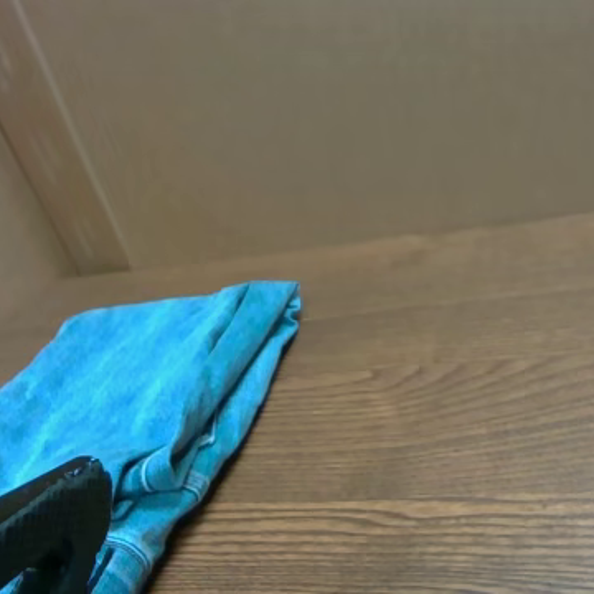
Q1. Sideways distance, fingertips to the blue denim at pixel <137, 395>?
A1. 16.2 cm to the left

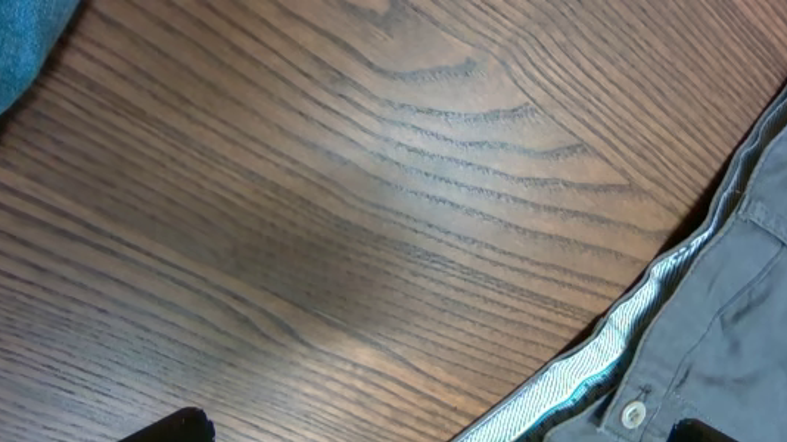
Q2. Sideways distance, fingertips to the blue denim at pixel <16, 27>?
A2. 11.6 cm to the left

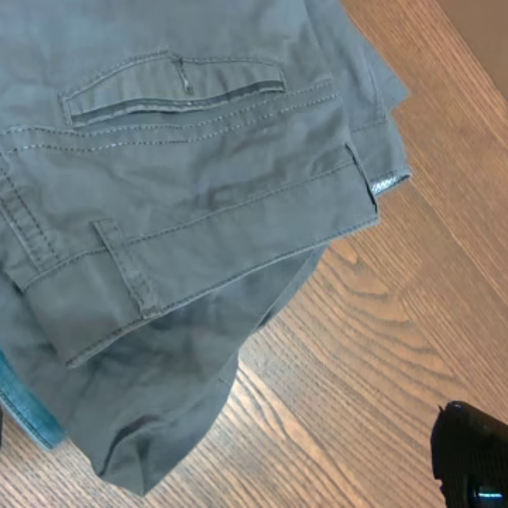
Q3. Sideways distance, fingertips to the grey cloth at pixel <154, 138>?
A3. 3.1 cm to the left

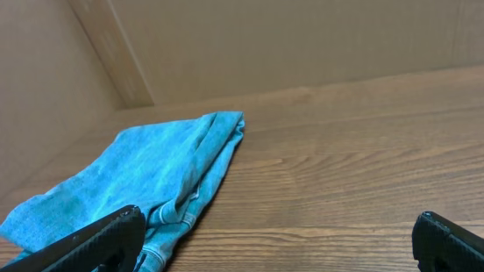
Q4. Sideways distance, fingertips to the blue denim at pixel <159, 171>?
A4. 16.2 cm to the left

